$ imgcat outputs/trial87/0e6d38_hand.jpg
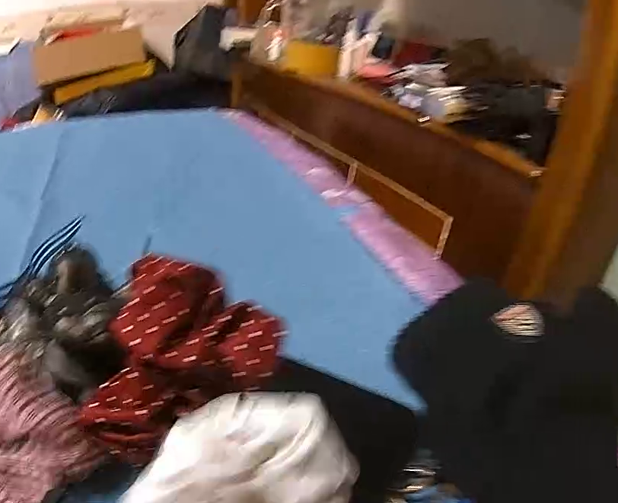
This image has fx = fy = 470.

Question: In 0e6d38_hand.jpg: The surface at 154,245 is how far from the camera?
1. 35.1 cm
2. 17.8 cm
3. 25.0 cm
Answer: 1.

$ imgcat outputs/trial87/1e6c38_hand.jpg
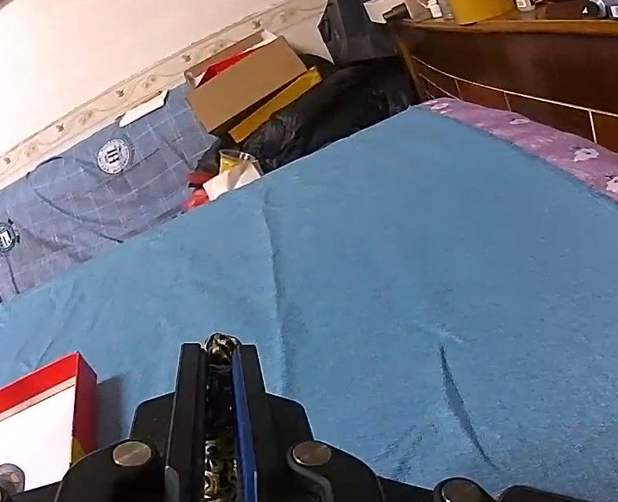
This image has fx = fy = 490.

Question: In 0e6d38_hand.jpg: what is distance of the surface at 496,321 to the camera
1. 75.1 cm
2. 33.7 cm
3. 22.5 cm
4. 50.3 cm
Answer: 3.

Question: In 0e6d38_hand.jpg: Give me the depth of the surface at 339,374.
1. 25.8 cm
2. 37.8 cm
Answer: 1.

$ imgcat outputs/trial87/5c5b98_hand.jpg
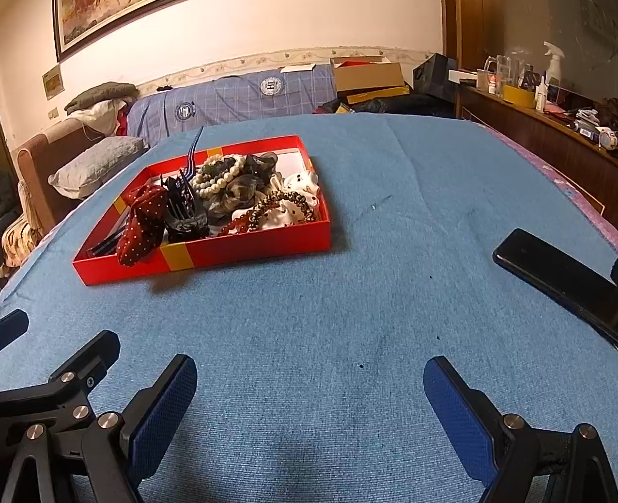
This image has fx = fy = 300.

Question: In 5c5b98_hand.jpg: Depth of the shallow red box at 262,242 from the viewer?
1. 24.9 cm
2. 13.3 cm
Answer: 1.

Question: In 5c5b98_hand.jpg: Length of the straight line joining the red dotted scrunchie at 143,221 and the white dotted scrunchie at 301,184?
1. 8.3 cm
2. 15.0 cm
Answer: 2.

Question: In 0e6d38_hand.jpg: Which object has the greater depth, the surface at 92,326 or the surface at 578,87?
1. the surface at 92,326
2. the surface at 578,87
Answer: 2.

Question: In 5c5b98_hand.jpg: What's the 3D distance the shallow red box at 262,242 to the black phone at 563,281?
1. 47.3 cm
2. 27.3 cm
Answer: 2.

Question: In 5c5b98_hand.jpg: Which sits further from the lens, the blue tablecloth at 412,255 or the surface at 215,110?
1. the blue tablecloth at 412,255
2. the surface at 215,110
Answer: 2.

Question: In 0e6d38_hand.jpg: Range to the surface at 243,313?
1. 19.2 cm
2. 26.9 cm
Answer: 1.

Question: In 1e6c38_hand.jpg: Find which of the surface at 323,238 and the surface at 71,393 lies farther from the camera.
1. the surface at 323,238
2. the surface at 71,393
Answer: 1.

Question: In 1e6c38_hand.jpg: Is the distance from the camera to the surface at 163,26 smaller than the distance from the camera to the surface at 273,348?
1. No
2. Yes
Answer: 1.

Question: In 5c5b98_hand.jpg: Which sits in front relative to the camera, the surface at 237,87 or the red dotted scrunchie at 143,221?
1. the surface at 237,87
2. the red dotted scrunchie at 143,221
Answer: 2.

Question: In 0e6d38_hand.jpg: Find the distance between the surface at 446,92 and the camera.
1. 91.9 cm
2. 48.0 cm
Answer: 2.

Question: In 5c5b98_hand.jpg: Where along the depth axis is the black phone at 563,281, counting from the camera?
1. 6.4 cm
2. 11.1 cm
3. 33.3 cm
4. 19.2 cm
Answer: 4.

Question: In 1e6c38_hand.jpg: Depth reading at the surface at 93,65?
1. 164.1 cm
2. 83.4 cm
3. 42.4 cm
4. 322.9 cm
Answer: 1.

